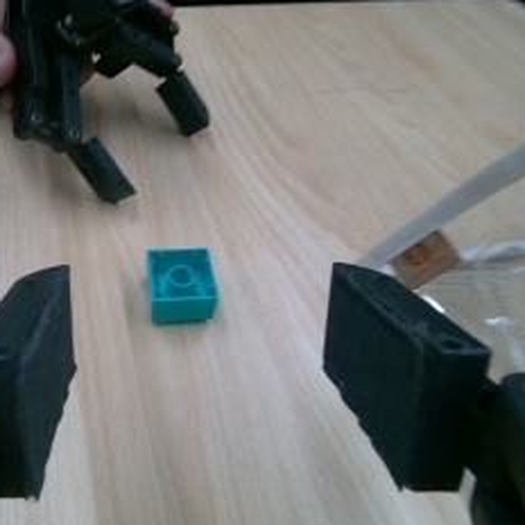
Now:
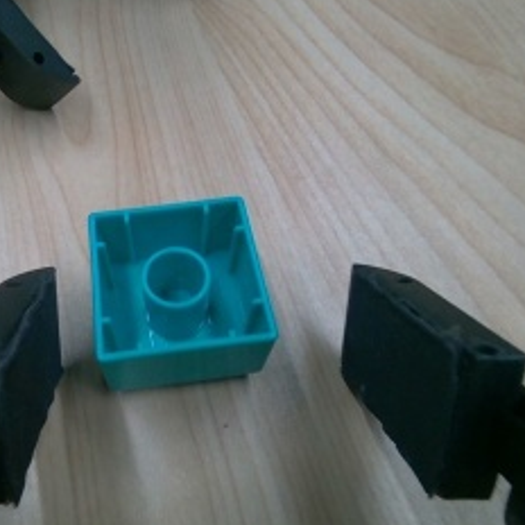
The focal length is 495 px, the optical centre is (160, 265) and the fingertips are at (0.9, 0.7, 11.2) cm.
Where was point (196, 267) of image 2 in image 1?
[188, 273]
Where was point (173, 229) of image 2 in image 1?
[179, 259]
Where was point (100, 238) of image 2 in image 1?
[152, 259]
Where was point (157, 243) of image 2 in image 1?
[172, 264]
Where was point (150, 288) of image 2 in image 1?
[171, 279]
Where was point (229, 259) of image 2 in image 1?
[202, 272]
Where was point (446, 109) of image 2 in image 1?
[306, 217]
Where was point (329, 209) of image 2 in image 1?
[247, 260]
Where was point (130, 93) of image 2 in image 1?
[155, 197]
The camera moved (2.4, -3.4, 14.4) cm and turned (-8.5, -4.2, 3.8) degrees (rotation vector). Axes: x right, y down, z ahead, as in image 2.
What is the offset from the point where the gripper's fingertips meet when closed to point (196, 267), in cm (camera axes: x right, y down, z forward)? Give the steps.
In image 1: (188, 273)
Lens distortion: small
With the camera's turn undone = (188, 273) rotated by (8.5, 4.2, -3.8) degrees = (223, 196)
Parallax in y = 196 - 267 = -71 px
Pixels from centre = 196 - 265 = -69 px
Depth = (focal length * move down - pixels from centre * move ahead) / parallax = (495 * (-3.4) - (-69) * 14.4) / (-71) = (-1683 - (-993.6)) / (-71) = -689.4 / (-71) = 9.7 cm
Right of the camera = (x - centre x) * depth / focal length = (196 - 160) * 9.7 / 495 = 0.7 cm
Down from the camera = (y - centre y) * depth / focal length = (267 - 265) * 9.7 / 495 = 0.0 cm
From the fingertips = (right, down, depth) - fingertips = (0.7, 0.0, 9.7) - (0.9, 0.7, 11.2) = (-0.2, -0.7, -1.5) cm
Between the fingers? maybe
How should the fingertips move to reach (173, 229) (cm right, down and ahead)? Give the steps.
In image 1: (179, 259)
Lens distortion: small
With the camera's turn undone = (179, 259) rotated by (8.5, 4.2, -3.8) degrees = (213, 182)
Parallax in y = 182 - 229 = -47 px
Pixels from centre = 182 - 265 = -83 px
Depth = (focal length * move down - pixels from centre * move ahead) / parallax = (495 * (-3.4) - (-83) * 14.4) / (-47) = (-1683 - (-1195.2)) / (-47) = -487.8 / (-47) = 10.4 cm
Right of the camera = (x - centre x) * depth / focal length = (173 - 160) * 10.4 / 495 = 0.3 cm
Down from the camera = (y - centre y) * depth / focal length = (229 - 265) * 10.4 / 495 = -0.8 cm
From the fingertips = (right, down, depth) - fingertips = (0.3, -0.8, 10.4) - (0.9, 0.7, 11.2) = (-0.6, -1.5, -0.8) cm
Between the fingers? maybe
